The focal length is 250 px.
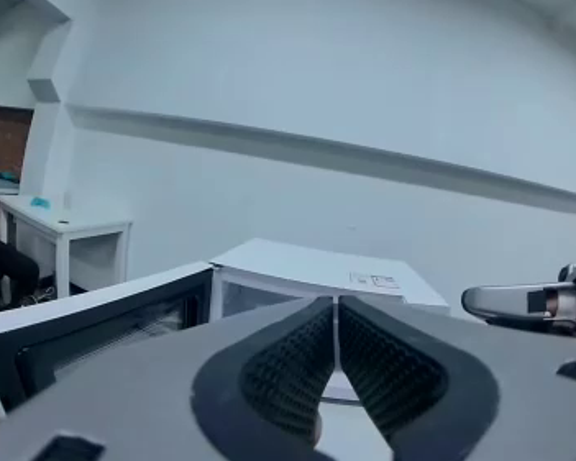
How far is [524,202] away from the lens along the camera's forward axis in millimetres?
1326

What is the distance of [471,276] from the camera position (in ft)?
4.766

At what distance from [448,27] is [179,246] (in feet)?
7.777

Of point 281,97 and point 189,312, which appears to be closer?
point 189,312

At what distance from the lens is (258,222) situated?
1556 mm

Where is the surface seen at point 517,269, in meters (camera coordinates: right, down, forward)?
(1.669, 0.384, 1.402)

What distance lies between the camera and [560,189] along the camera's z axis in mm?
1146

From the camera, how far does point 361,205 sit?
57.99 inches

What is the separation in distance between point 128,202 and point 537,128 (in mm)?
2947

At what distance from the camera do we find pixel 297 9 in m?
1.205

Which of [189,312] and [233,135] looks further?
[233,135]

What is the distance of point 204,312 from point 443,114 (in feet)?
5.128

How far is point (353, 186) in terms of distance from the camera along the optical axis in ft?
4.792

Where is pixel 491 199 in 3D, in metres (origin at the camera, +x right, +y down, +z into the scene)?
(1.395, -0.160, 1.360)

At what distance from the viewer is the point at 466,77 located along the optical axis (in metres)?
1.132

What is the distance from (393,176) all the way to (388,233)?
1.203ft

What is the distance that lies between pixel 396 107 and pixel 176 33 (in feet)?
5.128

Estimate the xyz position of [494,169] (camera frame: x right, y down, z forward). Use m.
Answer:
(1.295, -0.334, 1.199)

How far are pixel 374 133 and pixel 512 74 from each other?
3.928 feet

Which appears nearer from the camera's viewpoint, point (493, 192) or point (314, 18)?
point (314, 18)

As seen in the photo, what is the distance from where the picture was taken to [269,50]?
127.2cm
